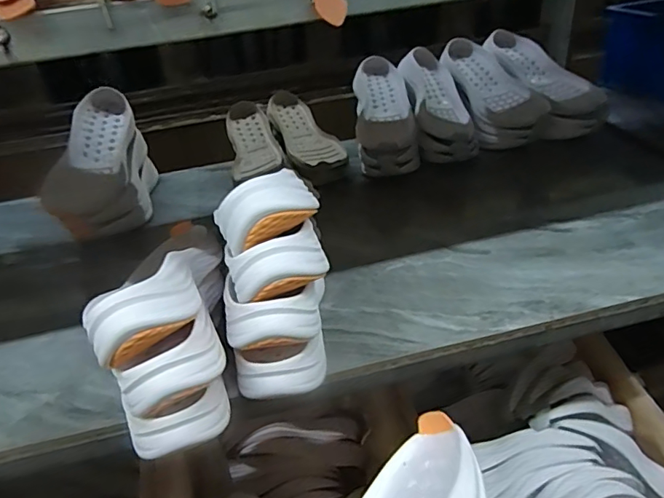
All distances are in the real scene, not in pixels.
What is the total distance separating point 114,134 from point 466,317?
706 millimetres

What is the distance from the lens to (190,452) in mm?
1195

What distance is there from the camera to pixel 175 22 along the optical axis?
0.335m

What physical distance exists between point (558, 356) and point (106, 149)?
95.4 centimetres

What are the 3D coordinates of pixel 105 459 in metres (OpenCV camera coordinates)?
(-0.482, 0.448, 1.075)

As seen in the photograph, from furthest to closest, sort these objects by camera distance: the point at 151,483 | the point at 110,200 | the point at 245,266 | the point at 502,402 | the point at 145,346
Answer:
the point at 151,483 > the point at 502,402 > the point at 110,200 > the point at 245,266 > the point at 145,346

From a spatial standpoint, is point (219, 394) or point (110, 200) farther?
point (110, 200)

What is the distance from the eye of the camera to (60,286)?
78.1 cm

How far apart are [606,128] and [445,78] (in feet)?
1.059

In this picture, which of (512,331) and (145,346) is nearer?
(145,346)

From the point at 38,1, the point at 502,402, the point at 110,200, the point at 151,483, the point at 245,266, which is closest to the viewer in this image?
the point at 38,1

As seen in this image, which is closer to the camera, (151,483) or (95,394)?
(95,394)

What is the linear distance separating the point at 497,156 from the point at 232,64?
1.524 meters

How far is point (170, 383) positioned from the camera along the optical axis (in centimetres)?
42.2

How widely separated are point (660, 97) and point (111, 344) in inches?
45.75

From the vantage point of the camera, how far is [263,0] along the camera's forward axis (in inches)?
13.39

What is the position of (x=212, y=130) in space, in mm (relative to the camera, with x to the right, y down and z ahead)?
(-400, -395, 1685)

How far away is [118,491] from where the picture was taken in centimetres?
106.7

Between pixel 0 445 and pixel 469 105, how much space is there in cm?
91.4

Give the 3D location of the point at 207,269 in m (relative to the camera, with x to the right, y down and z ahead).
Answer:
(-0.141, 0.024, 0.573)

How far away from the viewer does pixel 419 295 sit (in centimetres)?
64.2

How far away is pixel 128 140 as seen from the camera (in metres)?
0.938

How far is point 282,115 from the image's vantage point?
3.385 feet
